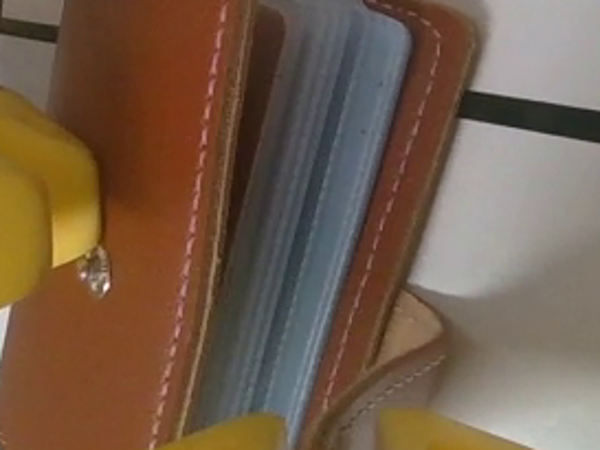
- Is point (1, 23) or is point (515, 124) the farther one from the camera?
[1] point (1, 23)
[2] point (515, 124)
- 1
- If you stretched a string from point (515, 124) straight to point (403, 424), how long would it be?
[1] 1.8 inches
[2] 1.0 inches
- 1
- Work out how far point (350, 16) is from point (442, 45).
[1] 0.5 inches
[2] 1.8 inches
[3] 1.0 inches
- 1
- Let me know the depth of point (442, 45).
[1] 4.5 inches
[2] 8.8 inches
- 1
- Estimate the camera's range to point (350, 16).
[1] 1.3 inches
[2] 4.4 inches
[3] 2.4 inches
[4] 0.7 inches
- 2
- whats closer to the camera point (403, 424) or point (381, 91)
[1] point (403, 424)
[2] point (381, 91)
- 1
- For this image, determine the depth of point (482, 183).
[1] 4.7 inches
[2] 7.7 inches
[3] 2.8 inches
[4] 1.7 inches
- 1
